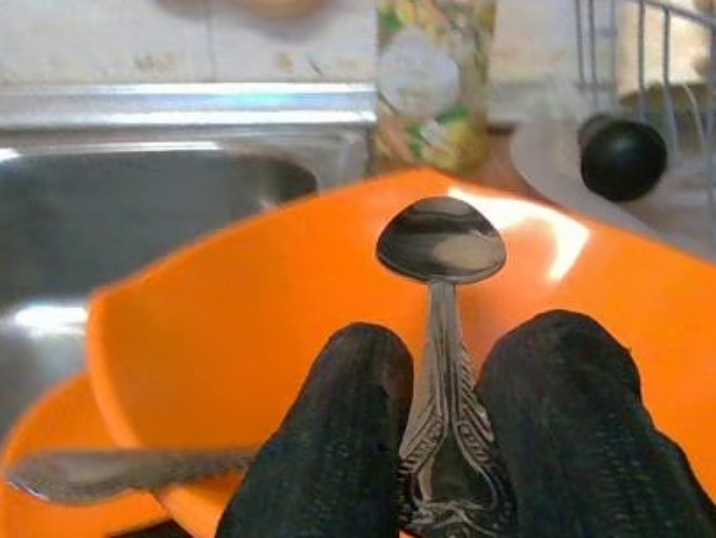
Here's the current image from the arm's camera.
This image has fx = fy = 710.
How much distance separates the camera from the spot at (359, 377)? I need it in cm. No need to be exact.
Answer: 8 centimeters
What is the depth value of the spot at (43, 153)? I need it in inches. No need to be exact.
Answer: 22 inches
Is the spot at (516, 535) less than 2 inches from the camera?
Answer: No
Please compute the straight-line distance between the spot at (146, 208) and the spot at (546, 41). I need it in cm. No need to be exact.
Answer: 36 centimeters
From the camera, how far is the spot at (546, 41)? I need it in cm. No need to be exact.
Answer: 59 centimeters
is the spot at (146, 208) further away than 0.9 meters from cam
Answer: No
